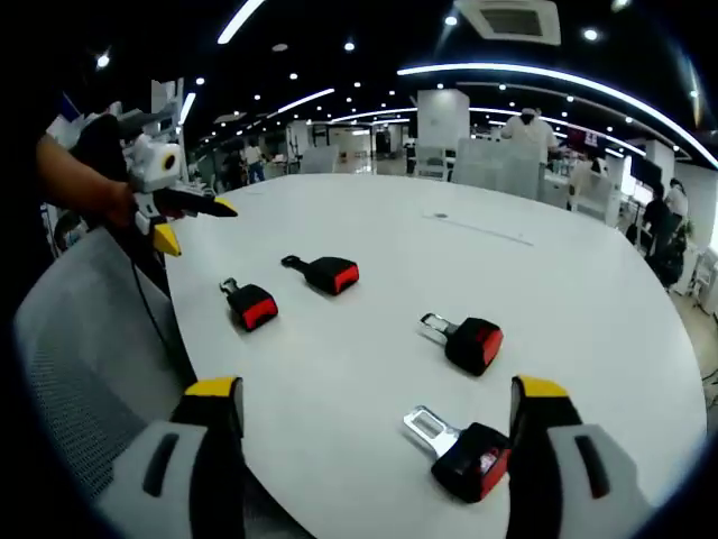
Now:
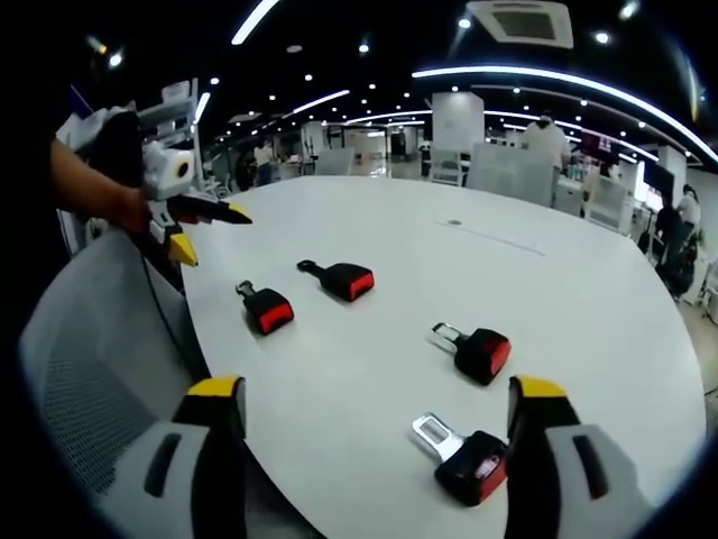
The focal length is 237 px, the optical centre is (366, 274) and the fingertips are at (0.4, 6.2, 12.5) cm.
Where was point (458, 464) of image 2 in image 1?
[455, 459]
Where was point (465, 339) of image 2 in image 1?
[454, 329]
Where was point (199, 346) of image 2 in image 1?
[183, 345]
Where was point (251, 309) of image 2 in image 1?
[235, 306]
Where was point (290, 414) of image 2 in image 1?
[277, 412]
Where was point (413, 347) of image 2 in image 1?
[401, 340]
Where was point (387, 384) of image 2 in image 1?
[376, 378]
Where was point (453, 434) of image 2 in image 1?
[448, 427]
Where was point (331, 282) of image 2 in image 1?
[315, 276]
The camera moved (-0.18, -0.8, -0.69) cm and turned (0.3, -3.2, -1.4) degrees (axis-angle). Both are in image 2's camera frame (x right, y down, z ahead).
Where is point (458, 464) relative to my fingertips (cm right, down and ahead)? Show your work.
In image 1: (455, 459)
Lens distortion: too large to triangulate
Depth by eye ≈ 11.0 cm
Right of the camera ≈ 6.0 cm
Down from the camera ≈ 12.5 cm
From the fingertips = (right, down, depth) - fingertips = (6.0, 12.5, 11.0) - (0.4, 6.2, 12.5) = (5.6, 6.3, -1.5) cm
If I closed now, would that point be between the fingertips? no
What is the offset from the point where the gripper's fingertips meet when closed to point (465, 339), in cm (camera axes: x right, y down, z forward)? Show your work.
In image 1: (454, 329)
Lens distortion: small
With the camera's turn undone = (454, 329) rotated by (-0.3, 3.2, 1.4) degrees = (468, 334)
Parallax in y = 334 - 339 = -5 px, too small to triangulate
Depth by eye ≈ 22.4 cm
Right of the camera ≈ 10.2 cm
Down from the camera ≈ 6.8 cm
From the fingertips = (right, down, depth) - fingertips = (10.2, 6.8, 22.4) - (0.4, 6.2, 12.5) = (9.8, 0.6, 9.9) cm
If I closed now, would that point be between the fingertips? no
